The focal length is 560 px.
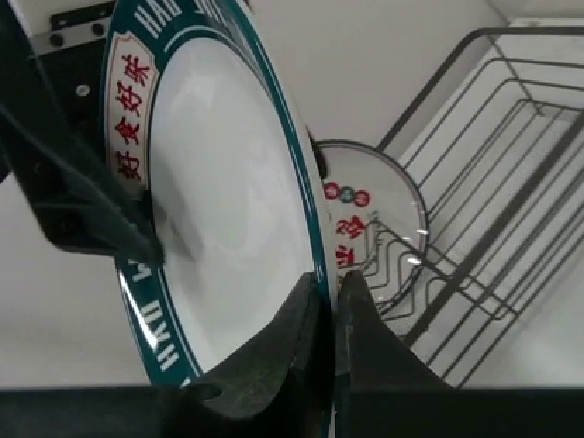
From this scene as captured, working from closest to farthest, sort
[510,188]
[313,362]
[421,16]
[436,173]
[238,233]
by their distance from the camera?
1. [313,362]
2. [238,233]
3. [510,188]
4. [436,173]
5. [421,16]

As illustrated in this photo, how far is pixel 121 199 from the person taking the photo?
23.7cm

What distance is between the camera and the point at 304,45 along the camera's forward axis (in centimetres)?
77.1

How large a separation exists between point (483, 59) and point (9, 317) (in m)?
0.762

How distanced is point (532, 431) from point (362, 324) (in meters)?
0.071

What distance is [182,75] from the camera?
0.668 ft

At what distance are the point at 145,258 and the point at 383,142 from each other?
43.3 cm

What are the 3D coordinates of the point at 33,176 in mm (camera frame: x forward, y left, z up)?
(261, 115, 19)

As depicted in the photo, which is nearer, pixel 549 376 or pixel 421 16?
pixel 549 376

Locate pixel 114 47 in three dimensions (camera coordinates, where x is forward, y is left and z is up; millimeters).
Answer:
(225, 69, 67)

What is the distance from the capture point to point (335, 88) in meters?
0.797

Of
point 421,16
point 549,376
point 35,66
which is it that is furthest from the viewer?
point 421,16

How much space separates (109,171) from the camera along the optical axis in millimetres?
246

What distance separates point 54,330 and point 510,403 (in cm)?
90.2

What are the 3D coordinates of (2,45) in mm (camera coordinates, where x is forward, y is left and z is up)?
(247, 121, 73)

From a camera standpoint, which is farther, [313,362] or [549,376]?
[549,376]

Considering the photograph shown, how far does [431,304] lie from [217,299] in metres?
0.207

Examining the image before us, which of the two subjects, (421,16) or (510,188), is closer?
(510,188)

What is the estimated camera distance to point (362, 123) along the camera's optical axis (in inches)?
32.35

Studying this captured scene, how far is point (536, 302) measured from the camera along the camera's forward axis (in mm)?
443

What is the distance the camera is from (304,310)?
11.1 cm

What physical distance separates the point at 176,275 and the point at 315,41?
1.940 feet

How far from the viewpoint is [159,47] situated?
206mm
